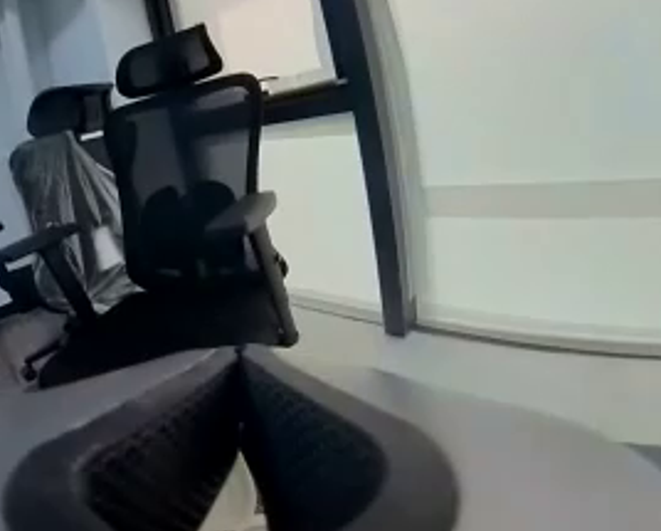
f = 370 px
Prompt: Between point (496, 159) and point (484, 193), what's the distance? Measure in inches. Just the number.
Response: 4

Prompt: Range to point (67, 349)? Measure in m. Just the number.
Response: 0.78

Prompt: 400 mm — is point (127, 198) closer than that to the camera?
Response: no

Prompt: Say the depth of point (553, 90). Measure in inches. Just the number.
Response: 34

